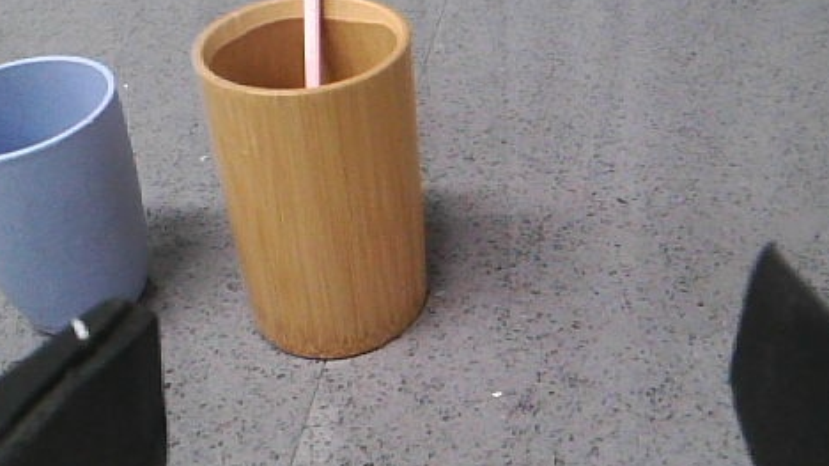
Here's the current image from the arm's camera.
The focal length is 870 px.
Horizontally, the blue cup is offset from the gripper to the left.
The bamboo cylinder is located 195 mm from the end effector's fingertips.
The fingertips would draw even with the blue cup after a forward move of 205 mm.
